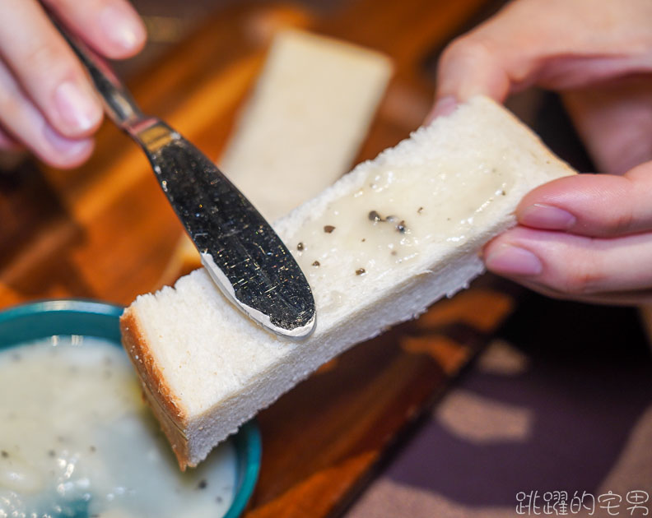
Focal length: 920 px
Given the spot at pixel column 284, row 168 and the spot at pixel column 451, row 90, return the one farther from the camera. spot at pixel column 284, row 168
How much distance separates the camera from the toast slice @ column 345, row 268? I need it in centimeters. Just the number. 19.6
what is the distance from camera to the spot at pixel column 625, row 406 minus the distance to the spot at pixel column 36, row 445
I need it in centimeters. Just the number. 4.2
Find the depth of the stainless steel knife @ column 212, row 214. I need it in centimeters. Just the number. 19.6
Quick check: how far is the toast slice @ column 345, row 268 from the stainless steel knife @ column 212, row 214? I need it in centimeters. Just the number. 3.0
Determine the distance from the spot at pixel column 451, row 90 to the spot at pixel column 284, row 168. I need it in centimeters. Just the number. 7.1
